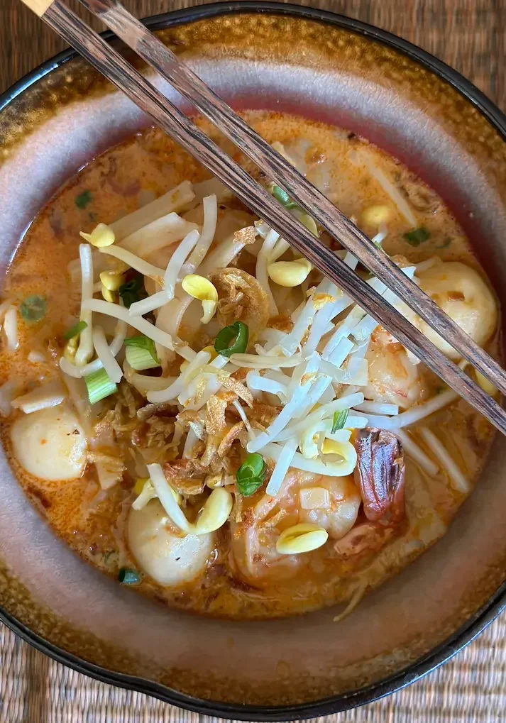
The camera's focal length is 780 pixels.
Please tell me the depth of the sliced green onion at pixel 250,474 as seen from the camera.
23.6 cm from the camera.

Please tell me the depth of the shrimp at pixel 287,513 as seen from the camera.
24.8 cm from the camera.

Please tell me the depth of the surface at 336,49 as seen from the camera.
23.1 cm from the camera.

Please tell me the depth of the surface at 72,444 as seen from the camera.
24.8 cm from the camera.

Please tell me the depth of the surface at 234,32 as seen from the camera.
23.0 cm from the camera.

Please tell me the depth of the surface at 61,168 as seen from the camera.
25.0 cm from the camera.

